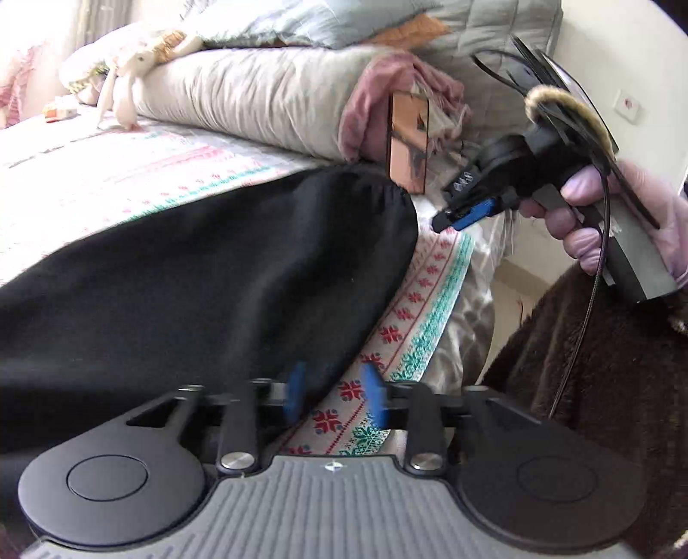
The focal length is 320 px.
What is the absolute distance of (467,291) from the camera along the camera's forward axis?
0.952 feet

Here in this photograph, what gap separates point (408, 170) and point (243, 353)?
0.382 m

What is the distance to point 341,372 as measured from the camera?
186 mm

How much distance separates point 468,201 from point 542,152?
7.1 centimetres

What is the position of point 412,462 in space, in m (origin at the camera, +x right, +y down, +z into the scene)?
(0.016, 0.035, 0.060)

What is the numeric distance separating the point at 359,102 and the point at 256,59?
242mm

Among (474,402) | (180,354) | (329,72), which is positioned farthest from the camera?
(329,72)

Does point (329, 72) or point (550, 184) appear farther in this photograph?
point (329, 72)

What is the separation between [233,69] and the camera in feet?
1.543

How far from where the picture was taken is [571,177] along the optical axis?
170mm

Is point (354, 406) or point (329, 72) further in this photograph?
point (329, 72)

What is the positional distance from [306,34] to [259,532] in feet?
2.108

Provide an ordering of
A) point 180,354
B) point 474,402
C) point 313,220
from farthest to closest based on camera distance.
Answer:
point 313,220, point 180,354, point 474,402

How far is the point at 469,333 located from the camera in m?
0.253

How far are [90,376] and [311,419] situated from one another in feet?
0.426

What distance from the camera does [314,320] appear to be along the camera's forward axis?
0.213m

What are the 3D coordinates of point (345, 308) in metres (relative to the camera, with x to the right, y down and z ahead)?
(0.007, 0.009, 0.226)

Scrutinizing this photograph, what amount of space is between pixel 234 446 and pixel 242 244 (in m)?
0.216

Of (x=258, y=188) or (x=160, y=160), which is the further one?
(x=160, y=160)

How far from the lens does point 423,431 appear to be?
0.237 ft

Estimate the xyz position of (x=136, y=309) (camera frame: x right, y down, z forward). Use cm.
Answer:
(-13.4, 0.9, 18.5)

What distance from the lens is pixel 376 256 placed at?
10.98 inches

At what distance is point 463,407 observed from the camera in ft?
0.279
